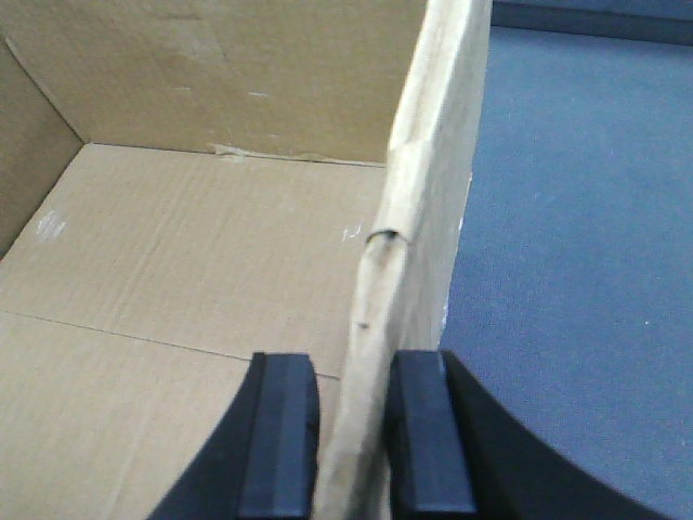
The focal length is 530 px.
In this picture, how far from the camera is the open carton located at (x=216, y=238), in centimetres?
Its depth is about 35.1 cm.
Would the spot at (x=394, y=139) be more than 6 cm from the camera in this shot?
yes
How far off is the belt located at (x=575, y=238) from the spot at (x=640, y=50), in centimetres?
Roughly 37.4 cm.
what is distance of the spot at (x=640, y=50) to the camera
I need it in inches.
30.3 in or so.
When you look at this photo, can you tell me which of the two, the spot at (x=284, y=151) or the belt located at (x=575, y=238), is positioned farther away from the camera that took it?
Probably the belt located at (x=575, y=238).
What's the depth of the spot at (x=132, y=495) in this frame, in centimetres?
It's 26.7 cm away.
